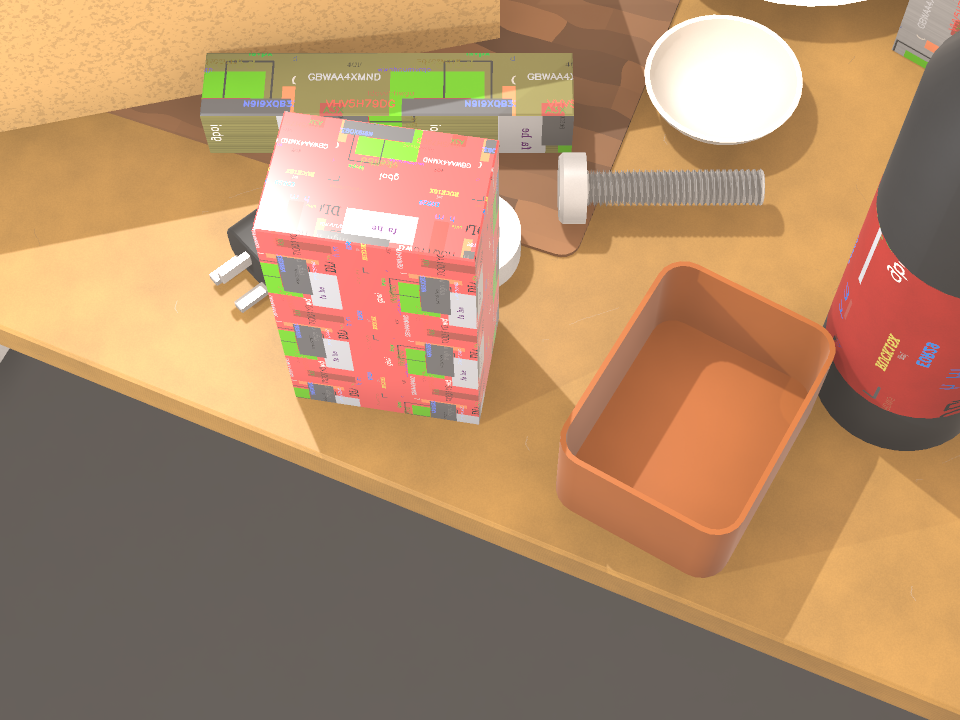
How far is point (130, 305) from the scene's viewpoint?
2.733 ft

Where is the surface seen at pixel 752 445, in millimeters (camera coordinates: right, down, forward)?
(138, 43, 790)

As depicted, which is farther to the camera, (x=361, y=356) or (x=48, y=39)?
(x=48, y=39)

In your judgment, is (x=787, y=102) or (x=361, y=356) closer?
(x=361, y=356)

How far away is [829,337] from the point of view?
753mm

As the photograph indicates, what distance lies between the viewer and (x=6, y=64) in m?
0.833

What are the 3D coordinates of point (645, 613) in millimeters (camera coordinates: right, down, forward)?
(180, 276, 1703)

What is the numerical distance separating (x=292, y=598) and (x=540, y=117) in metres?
0.987

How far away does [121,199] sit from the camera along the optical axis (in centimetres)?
86.3

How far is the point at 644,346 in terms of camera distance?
0.816m

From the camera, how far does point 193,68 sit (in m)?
0.870

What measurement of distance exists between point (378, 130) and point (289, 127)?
0.039 metres

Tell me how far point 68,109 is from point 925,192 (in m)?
0.488

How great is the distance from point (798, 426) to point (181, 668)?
1.083m

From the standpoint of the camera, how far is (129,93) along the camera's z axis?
2.876 feet

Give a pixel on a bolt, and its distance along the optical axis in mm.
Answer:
(650, 187), 832 mm

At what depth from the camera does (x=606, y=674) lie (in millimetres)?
1673

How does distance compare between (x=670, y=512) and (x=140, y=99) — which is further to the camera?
(x=140, y=99)
